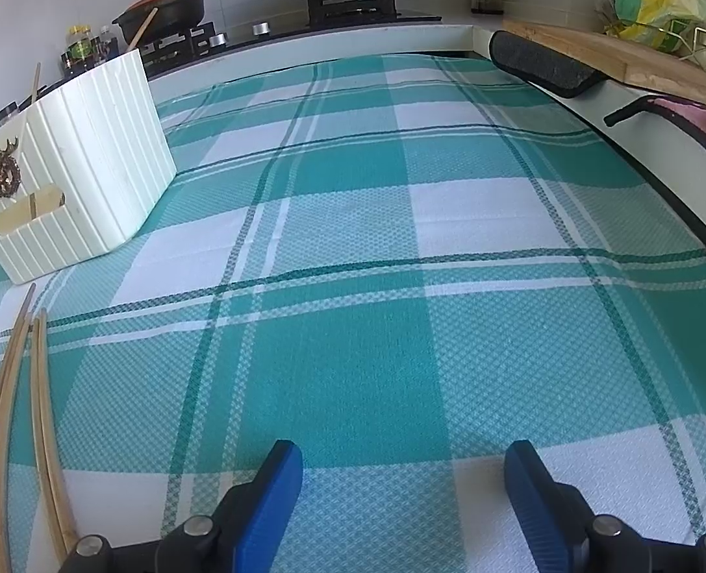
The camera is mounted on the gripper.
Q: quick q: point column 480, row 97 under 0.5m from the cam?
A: yes
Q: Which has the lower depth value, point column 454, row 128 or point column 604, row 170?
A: point column 604, row 170
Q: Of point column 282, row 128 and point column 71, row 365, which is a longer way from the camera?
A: point column 282, row 128
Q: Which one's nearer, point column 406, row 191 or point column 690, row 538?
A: point column 690, row 538
